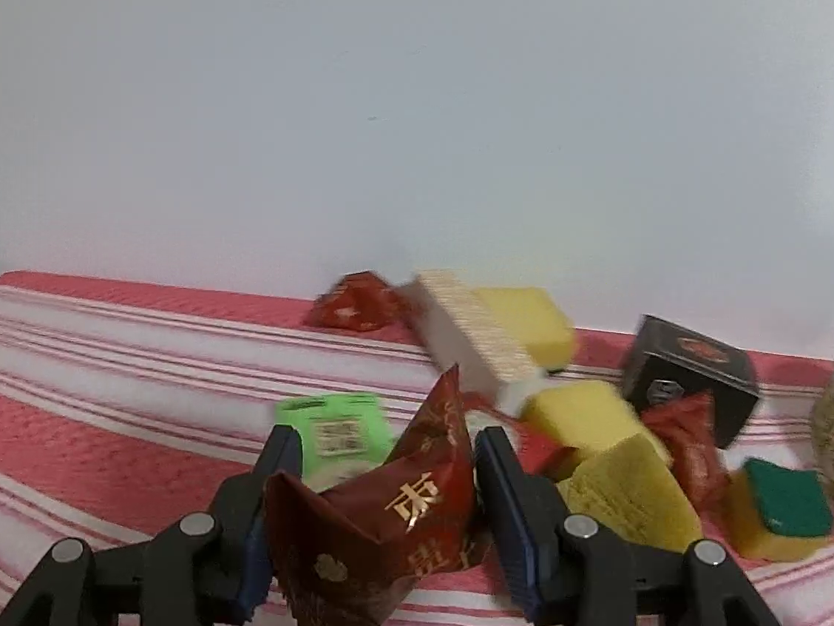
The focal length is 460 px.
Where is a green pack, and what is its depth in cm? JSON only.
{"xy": [345, 433], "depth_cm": 19.4}
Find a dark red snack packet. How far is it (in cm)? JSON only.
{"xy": [350, 550], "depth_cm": 8.3}
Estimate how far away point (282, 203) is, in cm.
30.8
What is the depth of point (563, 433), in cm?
19.8
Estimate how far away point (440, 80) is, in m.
0.258
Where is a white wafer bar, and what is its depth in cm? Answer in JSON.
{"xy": [456, 326], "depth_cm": 25.5}
